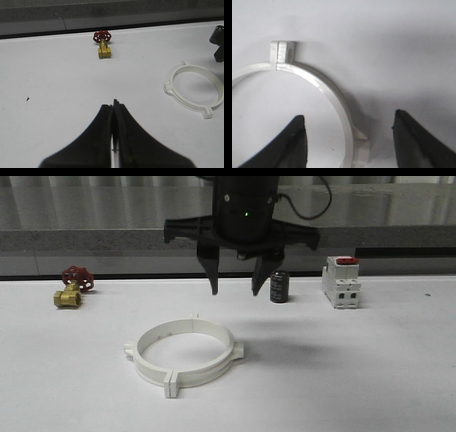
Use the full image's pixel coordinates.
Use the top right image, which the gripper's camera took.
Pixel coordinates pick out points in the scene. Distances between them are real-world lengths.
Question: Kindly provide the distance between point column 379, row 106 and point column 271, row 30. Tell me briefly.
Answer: Around 10.4 cm, point to point.

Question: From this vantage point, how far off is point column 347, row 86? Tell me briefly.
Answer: About 19.4 cm.

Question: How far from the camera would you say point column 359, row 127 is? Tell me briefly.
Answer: Point column 359, row 127 sits about 19.8 cm away.

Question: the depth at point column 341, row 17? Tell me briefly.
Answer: 18.7 cm, roughly.

